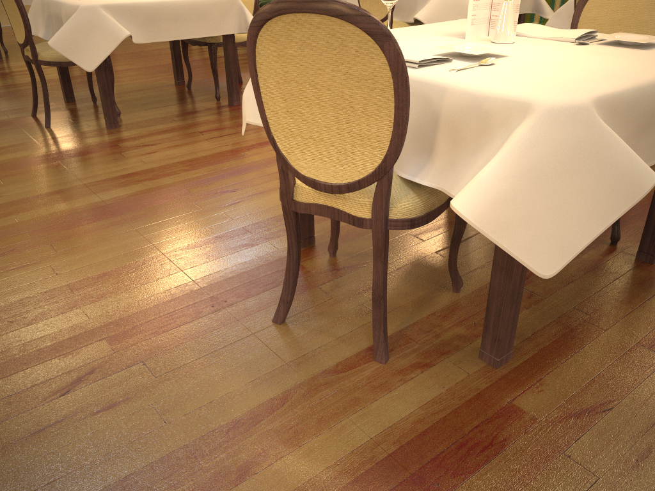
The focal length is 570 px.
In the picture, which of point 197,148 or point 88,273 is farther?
point 197,148

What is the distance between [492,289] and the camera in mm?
1497

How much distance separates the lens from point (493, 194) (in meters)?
1.17

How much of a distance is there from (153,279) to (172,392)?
0.62 meters

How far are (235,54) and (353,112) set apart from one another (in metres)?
3.00

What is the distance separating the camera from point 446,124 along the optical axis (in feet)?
4.55

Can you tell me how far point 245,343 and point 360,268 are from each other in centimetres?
57

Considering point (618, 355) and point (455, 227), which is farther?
point (455, 227)

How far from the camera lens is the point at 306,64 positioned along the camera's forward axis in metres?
1.33

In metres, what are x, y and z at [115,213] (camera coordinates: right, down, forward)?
(-0.94, -0.14, 2.52)

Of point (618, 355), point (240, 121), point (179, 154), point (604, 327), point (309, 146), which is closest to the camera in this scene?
point (309, 146)

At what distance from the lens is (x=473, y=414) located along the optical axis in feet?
4.68

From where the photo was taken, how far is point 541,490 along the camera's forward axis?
1.23 metres

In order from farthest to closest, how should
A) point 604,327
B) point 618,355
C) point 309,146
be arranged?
point 604,327
point 618,355
point 309,146

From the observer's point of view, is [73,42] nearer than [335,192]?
No

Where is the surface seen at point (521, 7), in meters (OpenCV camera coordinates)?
(1.62, -1.99, 4.74)

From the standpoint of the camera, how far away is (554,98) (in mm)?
1201

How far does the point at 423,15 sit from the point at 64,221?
298cm

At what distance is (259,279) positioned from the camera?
2.01 meters

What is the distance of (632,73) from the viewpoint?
1.42 meters

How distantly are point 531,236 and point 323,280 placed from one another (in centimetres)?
92

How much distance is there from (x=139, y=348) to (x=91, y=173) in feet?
5.30

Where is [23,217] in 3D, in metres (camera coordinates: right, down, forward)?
(-1.34, -0.12, 2.50)
